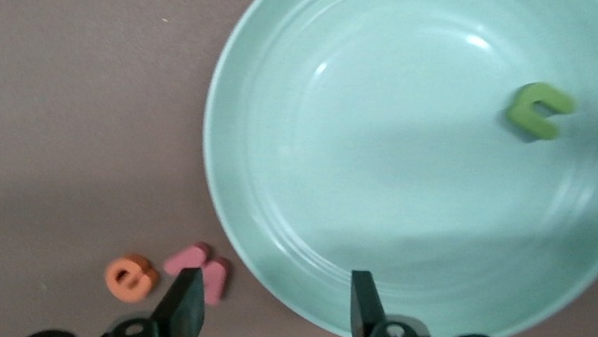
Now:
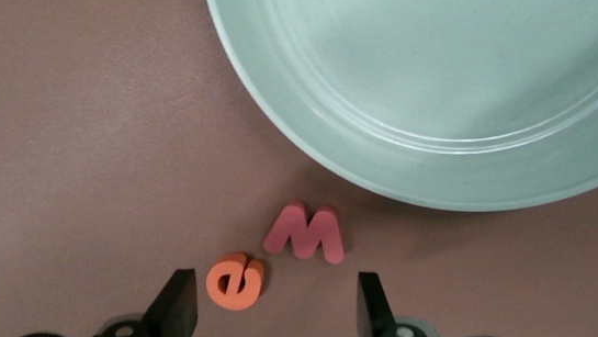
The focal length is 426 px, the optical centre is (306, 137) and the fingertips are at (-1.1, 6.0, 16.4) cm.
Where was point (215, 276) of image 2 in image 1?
[117, 267]
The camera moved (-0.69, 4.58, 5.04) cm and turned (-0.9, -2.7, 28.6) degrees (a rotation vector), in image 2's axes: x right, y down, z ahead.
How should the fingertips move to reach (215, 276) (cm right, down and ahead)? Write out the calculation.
Match in image 1: (117, 267)
Lens distortion: small
Without the rotation = (117, 267) rotated by (0.9, 2.7, -28.6) degrees = (222, 326)
Shift in y = 326 - 276 = 50 px
Pixels from centre = 326 - 137 = 189 px
Depth = (focal length * move down - pixels from centre * move ahead) / shift = (426 * 4.58 - 189 * 5.04) / 50 = (1951.08 - 952.56) / 50 = 998.52 / 50 = 20.0 cm
Right of the camera = (x - centre x) * depth / focal length = (215 - 306) * 20.0 / 426 = -4.3 cm
Down from the camera = (y - centre y) * depth / focal length = (276 - 137) * 20.0 / 426 = 6.5 cm
From the fingertips = (right, down, depth) - fingertips = (-4.3, 6.5, 20.0) - (-1.1, 6.0, 16.4) = (-3.2, 0.5, 3.6) cm
Between the fingers? no
